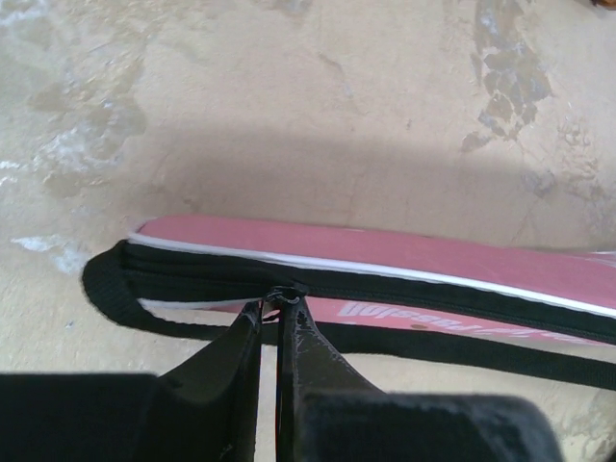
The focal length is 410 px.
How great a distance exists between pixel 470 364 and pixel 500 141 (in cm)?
17.6

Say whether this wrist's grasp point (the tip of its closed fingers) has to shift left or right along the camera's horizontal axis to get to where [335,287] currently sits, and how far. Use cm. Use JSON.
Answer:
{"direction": "right", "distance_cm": 1.9}

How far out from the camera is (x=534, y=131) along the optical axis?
1.125ft

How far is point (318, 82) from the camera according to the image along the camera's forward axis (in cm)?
24.4

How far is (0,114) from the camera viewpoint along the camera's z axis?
17.3 cm

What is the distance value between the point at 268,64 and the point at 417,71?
0.357 feet

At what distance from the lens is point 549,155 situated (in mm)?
356

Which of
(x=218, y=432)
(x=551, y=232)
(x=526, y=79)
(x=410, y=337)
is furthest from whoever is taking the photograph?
(x=551, y=232)

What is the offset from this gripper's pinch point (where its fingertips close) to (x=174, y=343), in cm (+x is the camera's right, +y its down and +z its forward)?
(-6.2, 3.4, 7.2)

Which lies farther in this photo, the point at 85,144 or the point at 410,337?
the point at 410,337

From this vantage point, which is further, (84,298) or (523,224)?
(523,224)

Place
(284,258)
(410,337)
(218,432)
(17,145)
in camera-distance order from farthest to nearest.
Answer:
(410,337), (17,145), (284,258), (218,432)

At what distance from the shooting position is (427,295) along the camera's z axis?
154 mm

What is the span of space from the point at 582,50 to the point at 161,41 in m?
0.358

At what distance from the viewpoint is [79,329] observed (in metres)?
0.196

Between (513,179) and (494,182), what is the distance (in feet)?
0.077

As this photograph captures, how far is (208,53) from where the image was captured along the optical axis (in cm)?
21.2

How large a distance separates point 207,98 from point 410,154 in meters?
0.141

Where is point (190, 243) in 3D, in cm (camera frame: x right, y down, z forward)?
(-3.9, 0.4, 13.6)

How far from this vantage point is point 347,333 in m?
0.263

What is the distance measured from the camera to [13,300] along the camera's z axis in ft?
0.598

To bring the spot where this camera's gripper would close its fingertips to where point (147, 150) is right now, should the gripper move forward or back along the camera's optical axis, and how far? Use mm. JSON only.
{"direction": "forward", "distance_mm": 55}

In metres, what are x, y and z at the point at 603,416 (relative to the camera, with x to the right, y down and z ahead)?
(0.326, 0.204, 0.452)

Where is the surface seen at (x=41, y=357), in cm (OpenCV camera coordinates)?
(-12.5, 5.9, 19.0)

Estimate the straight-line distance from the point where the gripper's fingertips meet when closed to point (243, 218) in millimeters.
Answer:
92

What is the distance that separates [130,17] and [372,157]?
0.508 ft
